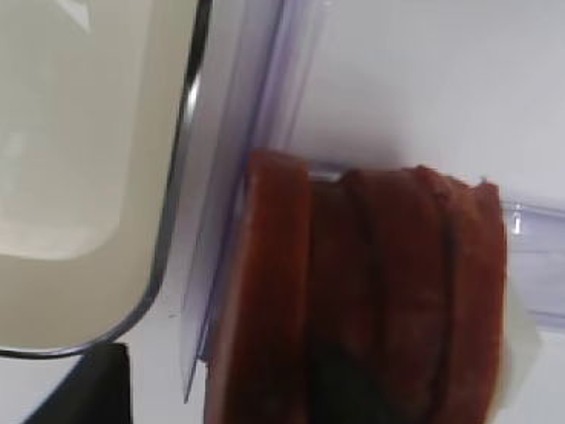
Verify: the point at column 35, row 164 has smaller depth from the camera than the point at column 268, row 257.
Options: Yes | No
No
Verify: the point at column 352, row 61 has smaller depth from the camera than the point at column 317, row 287.
Options: No | Yes
No
Verify: the point at column 62, row 375 has smaller depth from the camera than the point at column 355, row 182.
Options: Yes | No
No
How far does the point at column 366, row 149 lie from the point of view of this shot?
Options: 12.0 centimetres | 17.7 centimetres
17.7 centimetres
